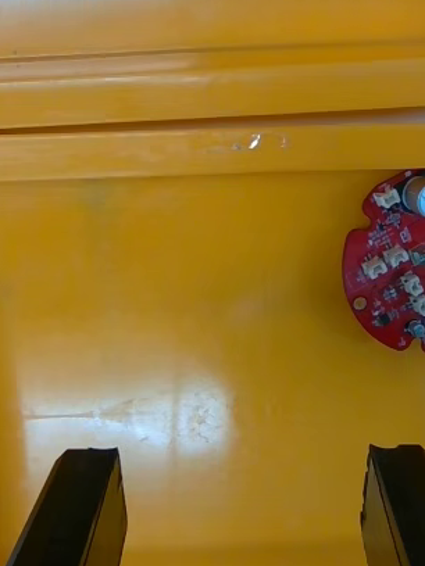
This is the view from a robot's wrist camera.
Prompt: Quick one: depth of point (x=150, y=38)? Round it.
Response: Looks like 8 inches.

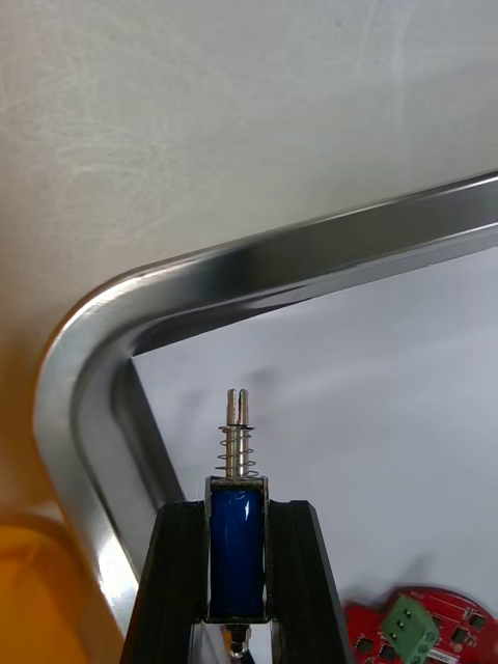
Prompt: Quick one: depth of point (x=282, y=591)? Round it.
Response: Looks like 3 inches.

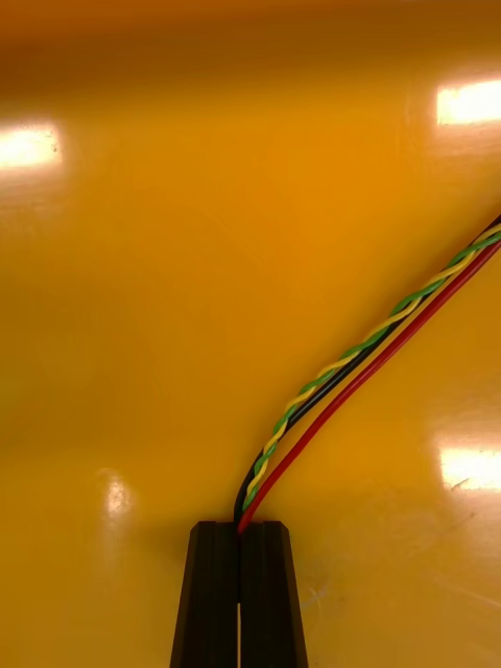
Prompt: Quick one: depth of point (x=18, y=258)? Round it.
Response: Looks like 3 inches.

